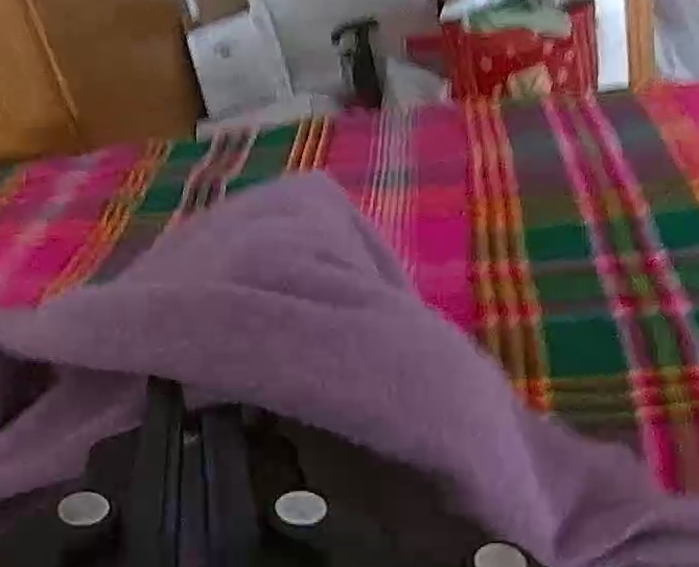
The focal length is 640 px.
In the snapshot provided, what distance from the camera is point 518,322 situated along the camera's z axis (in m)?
0.298

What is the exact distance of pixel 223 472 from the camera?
95mm

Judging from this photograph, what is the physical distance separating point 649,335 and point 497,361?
0.074m

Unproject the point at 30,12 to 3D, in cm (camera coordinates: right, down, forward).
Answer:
(-43.9, -38.5, 76.6)

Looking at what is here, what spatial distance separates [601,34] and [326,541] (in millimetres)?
1395

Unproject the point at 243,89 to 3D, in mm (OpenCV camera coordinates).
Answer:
(-210, -400, 1267)

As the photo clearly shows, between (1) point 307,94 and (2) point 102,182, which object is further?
(1) point 307,94

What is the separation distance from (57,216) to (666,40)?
1.600 metres

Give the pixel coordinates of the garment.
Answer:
[282, 316]

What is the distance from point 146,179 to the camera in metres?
0.490

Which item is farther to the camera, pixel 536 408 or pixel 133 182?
pixel 133 182

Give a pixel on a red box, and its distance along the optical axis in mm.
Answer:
(512,50), 1011 mm

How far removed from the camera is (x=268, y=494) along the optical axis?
0.298 feet

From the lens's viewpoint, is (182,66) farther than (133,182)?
Yes

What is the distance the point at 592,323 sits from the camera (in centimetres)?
28.7

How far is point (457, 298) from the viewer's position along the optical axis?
1.045ft

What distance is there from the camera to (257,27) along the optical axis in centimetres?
121.1

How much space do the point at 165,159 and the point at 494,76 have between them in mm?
730

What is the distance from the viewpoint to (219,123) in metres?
1.278
